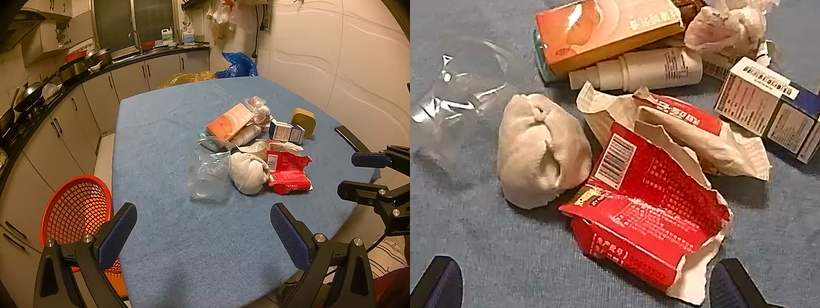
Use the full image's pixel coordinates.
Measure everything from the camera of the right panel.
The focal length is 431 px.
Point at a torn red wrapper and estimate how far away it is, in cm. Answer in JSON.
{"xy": [644, 220], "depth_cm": 23.6}
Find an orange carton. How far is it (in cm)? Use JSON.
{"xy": [609, 24], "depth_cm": 29.8}
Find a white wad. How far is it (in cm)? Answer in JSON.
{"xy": [542, 154], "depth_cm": 23.7}
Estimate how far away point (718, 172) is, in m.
0.26
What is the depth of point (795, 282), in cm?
21.9
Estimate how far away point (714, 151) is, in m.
0.24
